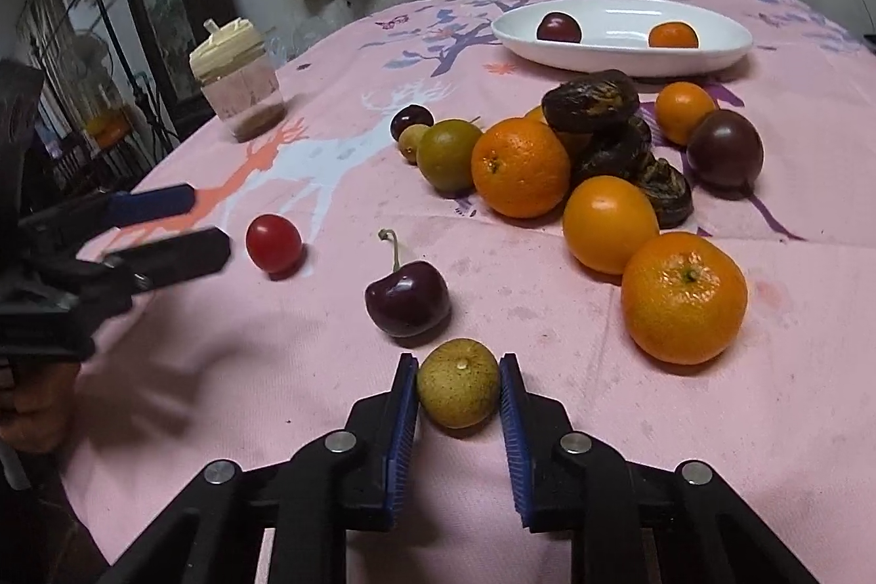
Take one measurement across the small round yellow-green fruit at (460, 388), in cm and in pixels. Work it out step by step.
Actual size ~ 2.6 cm
Edge pixels: (447, 340), (471, 428)
Apparent size = sqrt((471 - 447)**2 + (428 - 340)**2) = 91 px
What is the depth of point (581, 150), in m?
0.17
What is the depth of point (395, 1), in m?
1.16
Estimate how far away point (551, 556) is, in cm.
7.8
